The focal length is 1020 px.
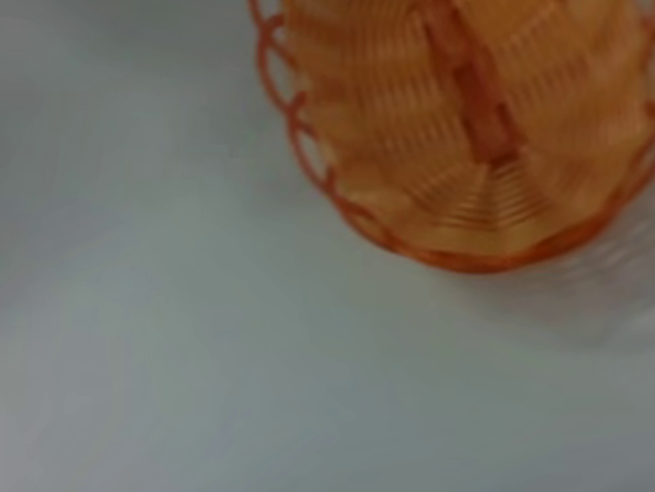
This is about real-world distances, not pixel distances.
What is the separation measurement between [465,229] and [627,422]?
0.258 feet

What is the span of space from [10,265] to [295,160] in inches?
4.59

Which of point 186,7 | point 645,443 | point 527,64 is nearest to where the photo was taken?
point 645,443

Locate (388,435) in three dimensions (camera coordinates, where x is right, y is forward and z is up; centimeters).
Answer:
(1.9, 32.0, -6.0)

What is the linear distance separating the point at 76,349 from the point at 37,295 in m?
0.030

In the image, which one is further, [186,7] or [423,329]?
[186,7]

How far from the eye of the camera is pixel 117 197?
391 millimetres

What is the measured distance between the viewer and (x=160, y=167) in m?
0.391

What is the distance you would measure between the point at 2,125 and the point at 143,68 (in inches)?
2.50

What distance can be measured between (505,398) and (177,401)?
11.2 cm

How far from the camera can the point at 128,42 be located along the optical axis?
1.383ft

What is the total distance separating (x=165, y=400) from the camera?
0.349 m

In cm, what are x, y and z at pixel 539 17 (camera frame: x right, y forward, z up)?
(7.4, 35.6, 7.9)

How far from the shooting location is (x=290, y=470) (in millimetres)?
325

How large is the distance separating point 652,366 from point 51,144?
0.806ft

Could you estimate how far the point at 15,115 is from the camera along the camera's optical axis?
42.3cm

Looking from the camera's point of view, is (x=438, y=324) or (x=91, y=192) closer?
(x=438, y=324)

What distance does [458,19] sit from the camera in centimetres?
36.7

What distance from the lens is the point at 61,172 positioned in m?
0.404

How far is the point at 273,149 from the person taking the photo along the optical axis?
0.379 m

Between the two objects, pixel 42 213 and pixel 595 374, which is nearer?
pixel 595 374

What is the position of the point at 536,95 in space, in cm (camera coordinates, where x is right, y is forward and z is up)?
(7.1, 34.5, 5.1)

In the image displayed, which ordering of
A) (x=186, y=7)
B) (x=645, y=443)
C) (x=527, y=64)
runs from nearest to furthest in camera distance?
(x=645, y=443) < (x=527, y=64) < (x=186, y=7)
